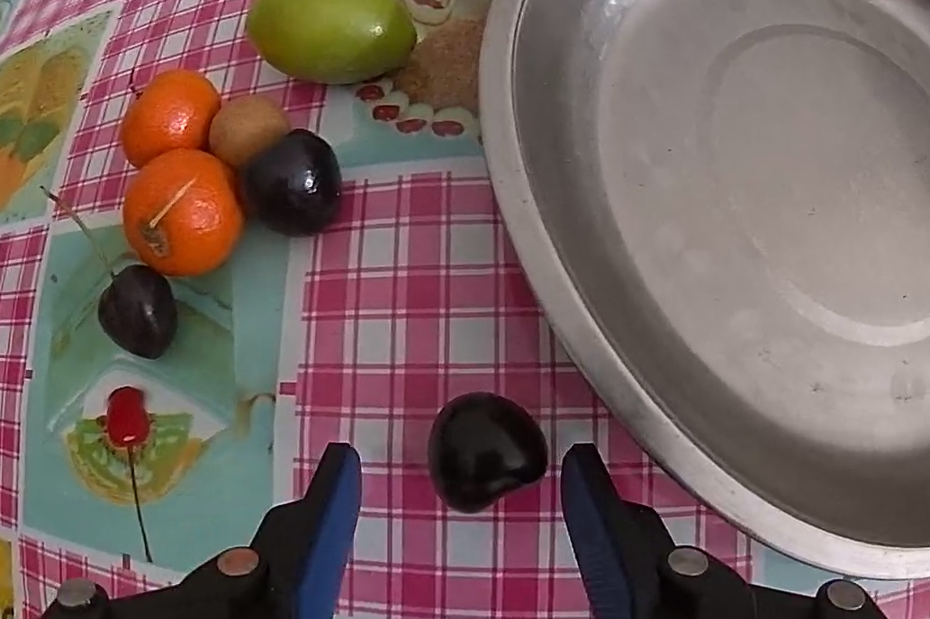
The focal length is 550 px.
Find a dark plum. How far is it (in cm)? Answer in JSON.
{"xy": [484, 464], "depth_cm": 11.9}
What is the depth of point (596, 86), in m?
0.152
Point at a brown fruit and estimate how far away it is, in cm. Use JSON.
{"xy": [248, 130], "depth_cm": 14.8}
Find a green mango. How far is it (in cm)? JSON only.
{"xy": [331, 23], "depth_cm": 14.3}
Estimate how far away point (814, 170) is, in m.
0.142
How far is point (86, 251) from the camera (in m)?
0.175
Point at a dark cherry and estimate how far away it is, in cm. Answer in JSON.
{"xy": [139, 311], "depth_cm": 14.3}
